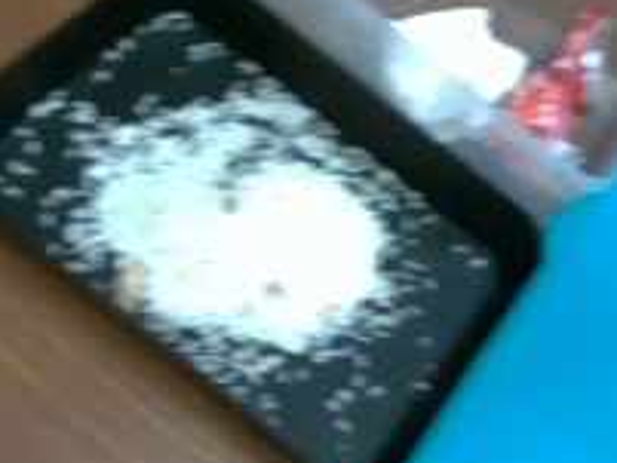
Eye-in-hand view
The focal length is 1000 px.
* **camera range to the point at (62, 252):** 51.5 cm
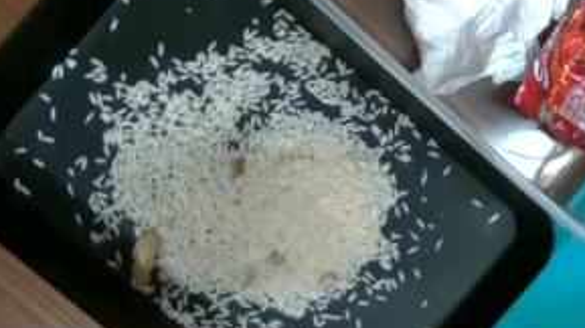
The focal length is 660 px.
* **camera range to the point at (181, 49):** 36.9 cm
